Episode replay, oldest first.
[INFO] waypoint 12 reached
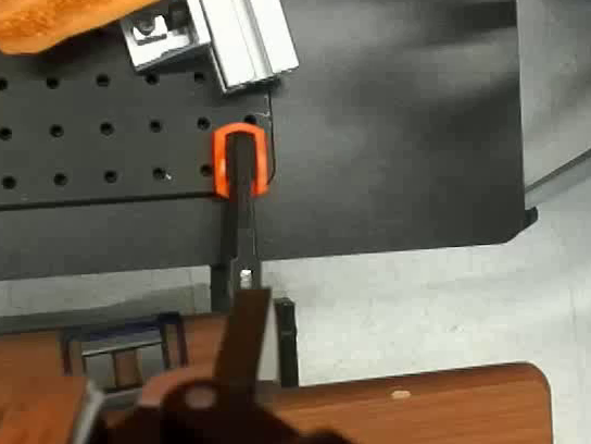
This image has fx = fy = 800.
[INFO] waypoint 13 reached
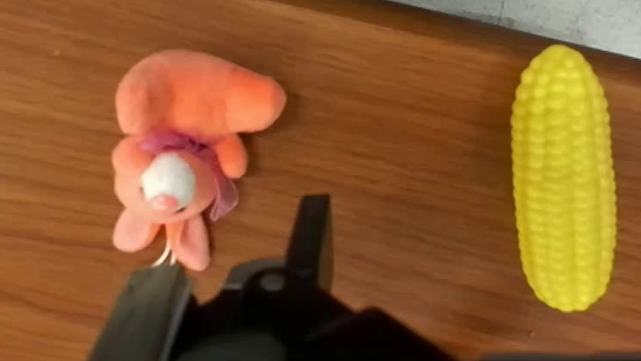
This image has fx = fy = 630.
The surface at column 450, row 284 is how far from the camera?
Measured from the camera, the surface at column 450, row 284 is 25.0 cm away.
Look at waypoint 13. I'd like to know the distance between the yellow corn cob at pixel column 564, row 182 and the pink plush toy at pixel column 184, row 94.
The real-world distance between the yellow corn cob at pixel column 564, row 182 and the pink plush toy at pixel column 184, row 94 is approximately 12.7 cm.
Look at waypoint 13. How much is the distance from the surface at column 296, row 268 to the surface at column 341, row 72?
The distance of the surface at column 296, row 268 from the surface at column 341, row 72 is about 13.0 cm.
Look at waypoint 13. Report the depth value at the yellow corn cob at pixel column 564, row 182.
The depth of the yellow corn cob at pixel column 564, row 182 is 19.3 cm.
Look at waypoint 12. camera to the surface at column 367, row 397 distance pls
The estimated depth of the surface at column 367, row 397 from the camera is 45.3 cm.
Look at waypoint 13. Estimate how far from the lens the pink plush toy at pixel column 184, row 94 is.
Seen from the camera, the pink plush toy at pixel column 184, row 94 lies at a depth of 21.7 cm.
